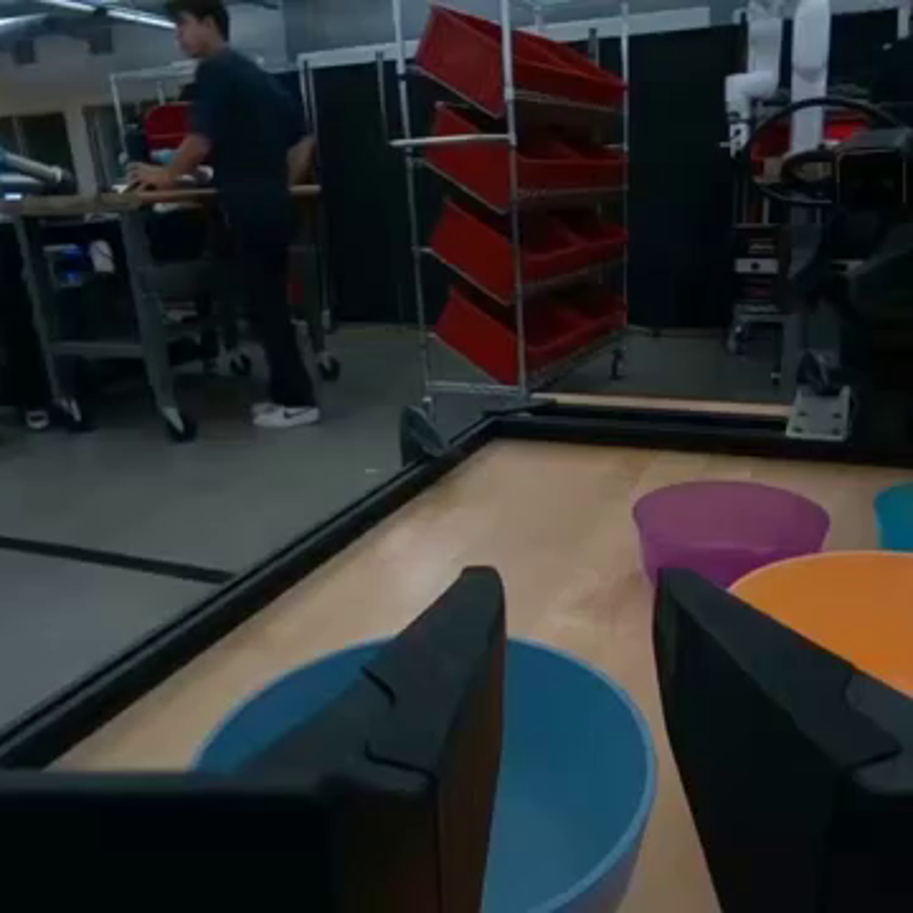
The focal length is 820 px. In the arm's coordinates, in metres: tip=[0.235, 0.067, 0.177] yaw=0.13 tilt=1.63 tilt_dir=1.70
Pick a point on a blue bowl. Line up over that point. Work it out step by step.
Blue bowl: at (574, 782)
Where the gripper would land: below the picture
Gap right in the picture ~ 0.010 m
Gap up in the picture ~ 0.162 m
Picture right, in the arm's axes = (cos(yaw), sin(yaw)) = (cos(0.13), sin(0.13)) = (0.992, 0.130)
Picture up, in the arm's axes = (-sin(yaw), cos(yaw)) = (-0.130, 0.992)
Move = gap right * picture right + gap up * picture up = 0.010 * (0.992, 0.130) + 0.162 * (-0.130, 0.992) = (-0.011, 0.162) m
New position = tip + move = (0.235, 0.067) + (-0.011, 0.162) = (0.224, 0.229) m
Length of the move = sqrt((-0.011)**2 + 0.162**2) = 0.162 m
Lined up already (within 0.02 m)? 0.162 >= 0.02, so no
